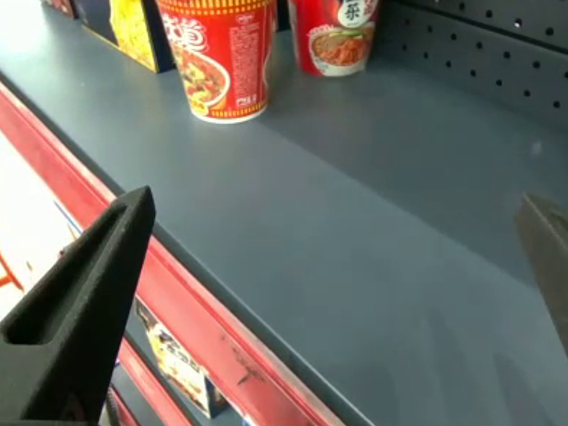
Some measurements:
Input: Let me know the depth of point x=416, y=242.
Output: Point x=416, y=242 has a depth from the camera of 0.298 m.
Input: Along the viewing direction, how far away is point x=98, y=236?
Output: The distance between the lens and point x=98, y=236 is 0.103 m.
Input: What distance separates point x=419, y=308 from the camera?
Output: The distance from the camera to point x=419, y=308 comes out to 0.267 m.
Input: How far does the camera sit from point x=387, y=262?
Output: From where the picture was taken, point x=387, y=262 is about 0.289 m away.
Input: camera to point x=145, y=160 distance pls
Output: Point x=145, y=160 is at a depth of 0.372 m.
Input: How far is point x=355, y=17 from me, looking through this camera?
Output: Measured from the camera, point x=355, y=17 is 0.430 m away.
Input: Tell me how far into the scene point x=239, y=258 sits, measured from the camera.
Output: Point x=239, y=258 lies at roughly 0.299 m from the camera.
